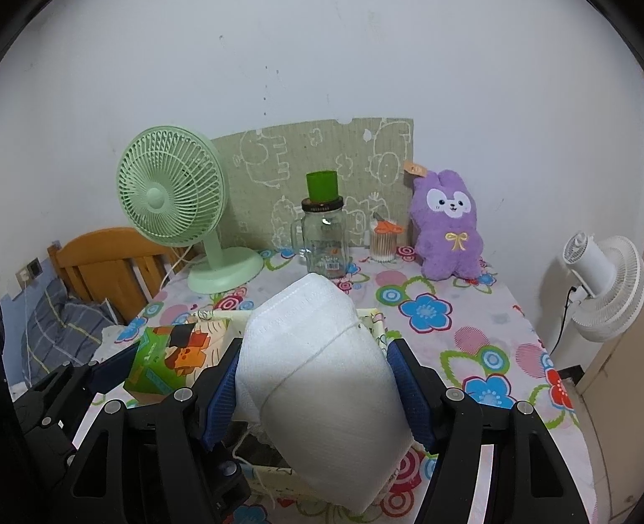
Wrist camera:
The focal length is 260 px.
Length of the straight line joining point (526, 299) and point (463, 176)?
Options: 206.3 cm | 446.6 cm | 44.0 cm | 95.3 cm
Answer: 44.0 cm
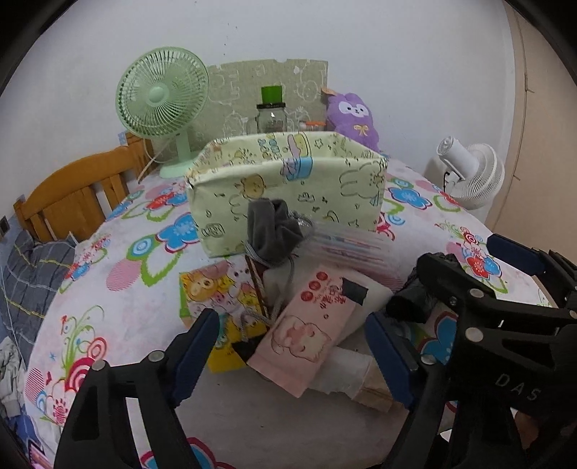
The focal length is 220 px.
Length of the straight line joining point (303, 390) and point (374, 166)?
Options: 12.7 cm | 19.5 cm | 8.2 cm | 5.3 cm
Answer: 19.5 cm
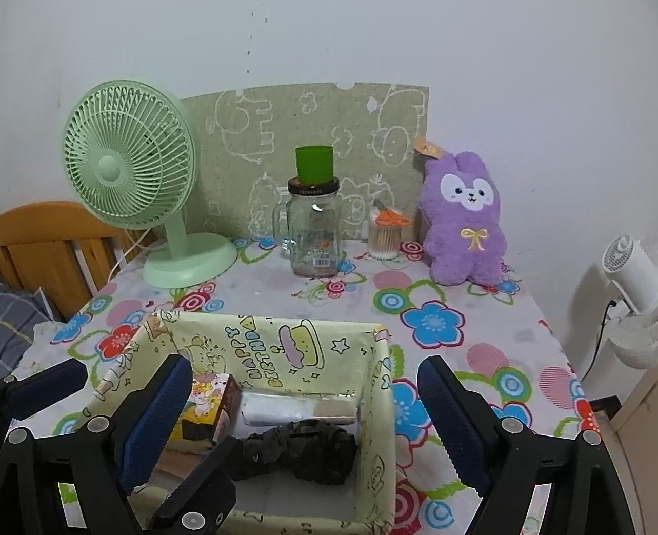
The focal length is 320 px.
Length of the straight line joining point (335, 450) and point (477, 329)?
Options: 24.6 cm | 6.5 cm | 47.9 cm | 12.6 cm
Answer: 24.6 cm
